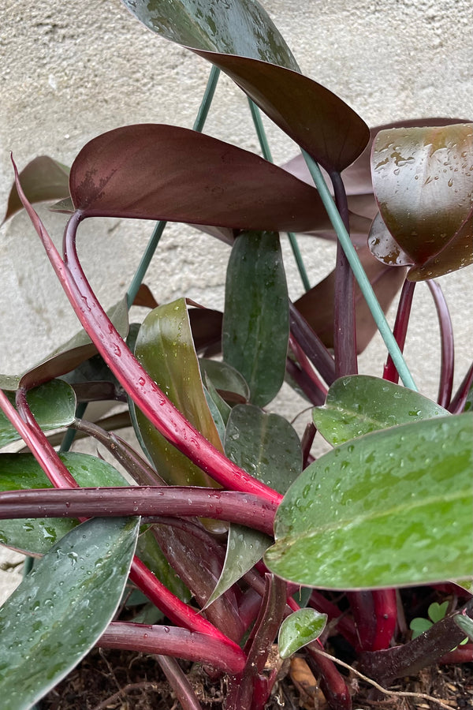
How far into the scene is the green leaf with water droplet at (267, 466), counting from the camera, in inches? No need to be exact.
22 in.
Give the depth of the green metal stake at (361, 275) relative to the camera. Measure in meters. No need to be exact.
0.51 m.
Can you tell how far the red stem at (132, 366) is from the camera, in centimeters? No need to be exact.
50 cm.
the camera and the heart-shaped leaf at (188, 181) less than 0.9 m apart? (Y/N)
Y.
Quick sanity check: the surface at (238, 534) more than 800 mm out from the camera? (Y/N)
N.
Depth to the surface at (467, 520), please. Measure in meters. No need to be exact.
0.35 m.
